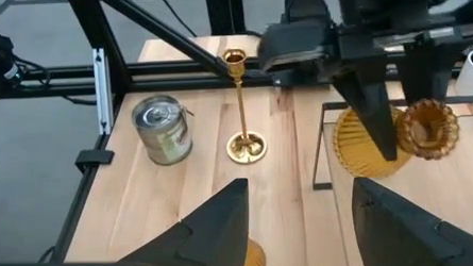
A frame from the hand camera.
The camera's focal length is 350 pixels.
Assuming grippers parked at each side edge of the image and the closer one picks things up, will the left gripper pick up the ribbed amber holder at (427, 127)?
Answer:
no
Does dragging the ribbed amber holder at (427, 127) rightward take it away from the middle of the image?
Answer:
yes
